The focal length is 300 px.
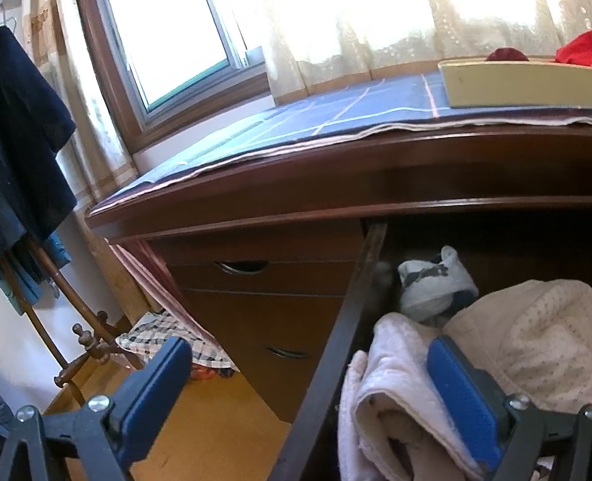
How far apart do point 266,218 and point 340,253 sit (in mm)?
74

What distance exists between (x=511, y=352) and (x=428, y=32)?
2.247ft

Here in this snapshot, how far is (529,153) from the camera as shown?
0.412ft

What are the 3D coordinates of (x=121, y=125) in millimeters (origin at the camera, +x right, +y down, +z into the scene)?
(-768, -512, 1093)

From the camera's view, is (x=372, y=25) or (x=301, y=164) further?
(x=372, y=25)

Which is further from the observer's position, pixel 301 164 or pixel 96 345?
pixel 96 345

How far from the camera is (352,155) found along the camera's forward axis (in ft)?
0.570

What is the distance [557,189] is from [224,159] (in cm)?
23.5

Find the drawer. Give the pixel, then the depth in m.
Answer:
[316, 382], 0.122 m

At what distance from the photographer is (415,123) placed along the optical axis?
153mm

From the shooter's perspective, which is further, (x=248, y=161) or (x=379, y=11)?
(x=379, y=11)

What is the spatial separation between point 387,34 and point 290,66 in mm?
260

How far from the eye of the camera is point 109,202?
33.9cm

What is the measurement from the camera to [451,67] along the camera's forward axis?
0.521 feet

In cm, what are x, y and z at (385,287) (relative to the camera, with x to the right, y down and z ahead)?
(5.7, 3.0, 18.6)

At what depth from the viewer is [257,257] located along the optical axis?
1.043 ft

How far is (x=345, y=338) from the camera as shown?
5.47 inches

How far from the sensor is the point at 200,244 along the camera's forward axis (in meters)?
0.346
